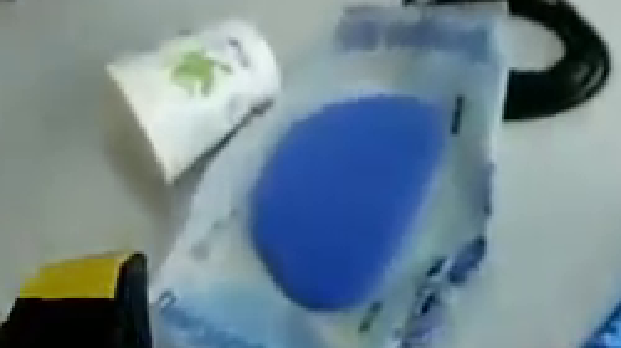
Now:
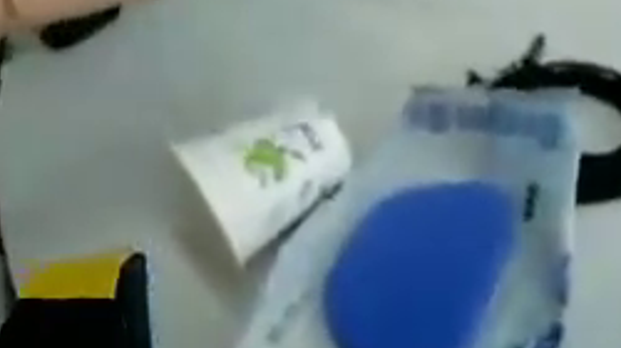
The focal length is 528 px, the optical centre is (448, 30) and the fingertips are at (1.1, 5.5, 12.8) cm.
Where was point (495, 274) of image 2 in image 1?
[420, 187]
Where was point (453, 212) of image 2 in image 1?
[379, 126]
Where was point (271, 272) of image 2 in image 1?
[199, 187]
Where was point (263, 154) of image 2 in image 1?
[191, 66]
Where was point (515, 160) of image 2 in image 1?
[443, 74]
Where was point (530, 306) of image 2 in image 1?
[454, 218]
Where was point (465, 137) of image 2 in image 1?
[394, 53]
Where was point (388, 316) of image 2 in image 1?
[312, 229]
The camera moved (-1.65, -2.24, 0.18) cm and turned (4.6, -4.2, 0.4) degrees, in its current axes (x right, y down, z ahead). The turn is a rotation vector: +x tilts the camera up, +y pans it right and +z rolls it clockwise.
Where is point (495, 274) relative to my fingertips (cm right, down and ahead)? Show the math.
Same point in image 1: (420, 187)
Lens distortion: too large to triangulate
Estimated depth ≈ 21.1 cm
Right of the camera ≈ 2.1 cm
Down from the camera ≈ 10.6 cm
Offset = (right, down, depth) - fingertips = (2.1, 10.6, 21.1) - (1.1, 5.5, 12.8) = (1.0, 5.1, 8.3) cm
Would closing now pinch that exact spot? no
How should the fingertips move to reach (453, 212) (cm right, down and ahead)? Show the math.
Same point in image 1: (379, 126)
Lens distortion: too large to triangulate
Estimated depth ≈ 23.9 cm
Right of the camera ≈ 0.2 cm
Down from the camera ≈ 8.6 cm
Offset = (right, down, depth) - fingertips = (0.2, 8.6, 23.9) - (1.1, 5.5, 12.8) = (-0.9, 3.1, 11.1) cm
Would closing now pinch that exact spot? no
